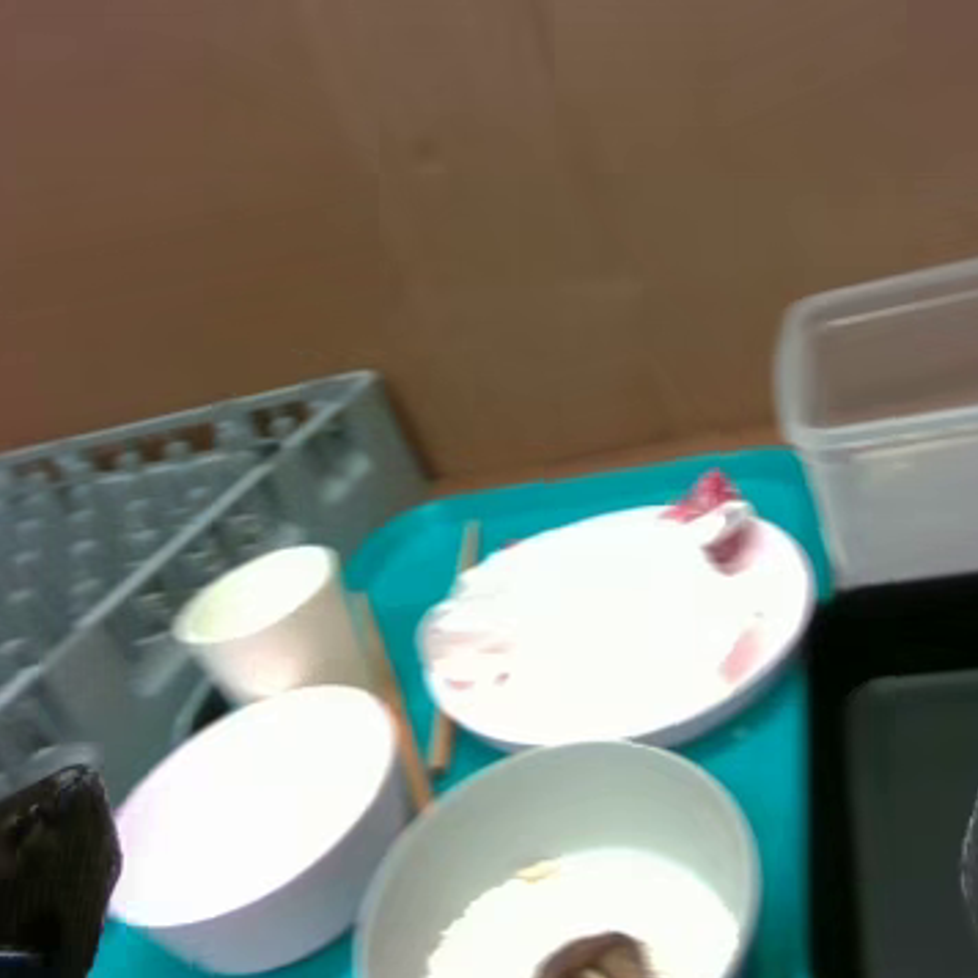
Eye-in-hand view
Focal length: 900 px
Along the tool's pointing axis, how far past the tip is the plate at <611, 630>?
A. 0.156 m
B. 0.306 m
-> B
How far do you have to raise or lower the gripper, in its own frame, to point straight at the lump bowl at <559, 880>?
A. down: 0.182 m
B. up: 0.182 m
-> A
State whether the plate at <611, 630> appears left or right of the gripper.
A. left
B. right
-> B
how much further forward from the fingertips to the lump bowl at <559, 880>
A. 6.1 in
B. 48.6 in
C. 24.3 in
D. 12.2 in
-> A
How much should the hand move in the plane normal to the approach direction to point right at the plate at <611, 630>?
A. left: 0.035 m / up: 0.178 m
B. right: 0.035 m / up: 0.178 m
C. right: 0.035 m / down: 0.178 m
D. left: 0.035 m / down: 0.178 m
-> C
